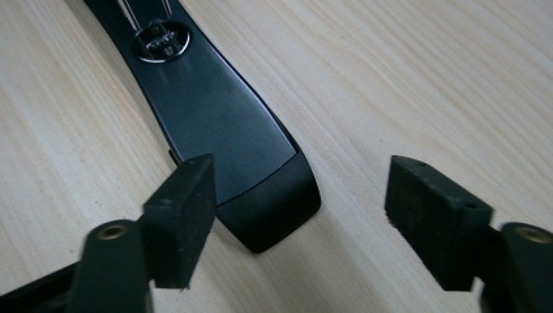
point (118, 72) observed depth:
146 mm
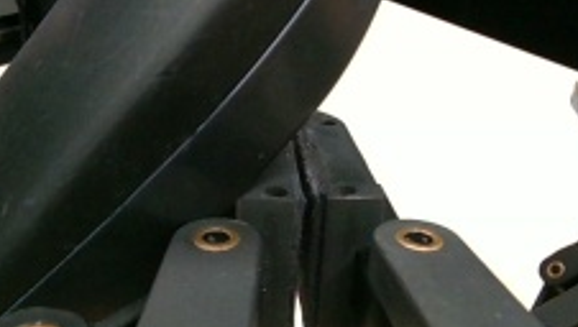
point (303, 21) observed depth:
81 mm
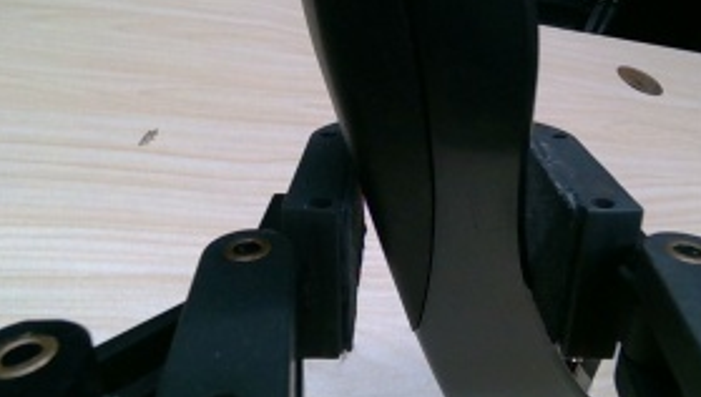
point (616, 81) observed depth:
501 mm
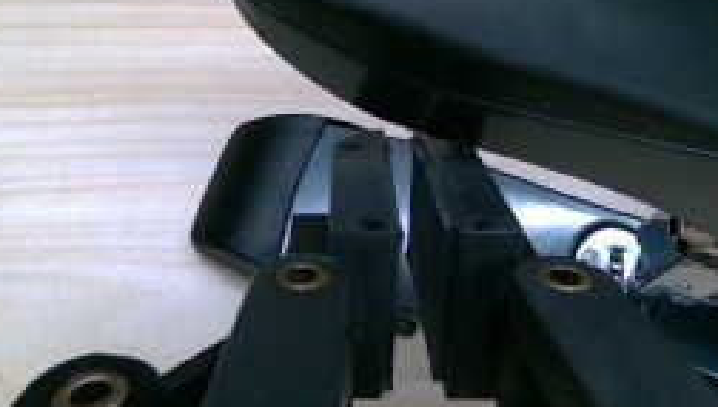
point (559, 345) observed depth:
64 mm
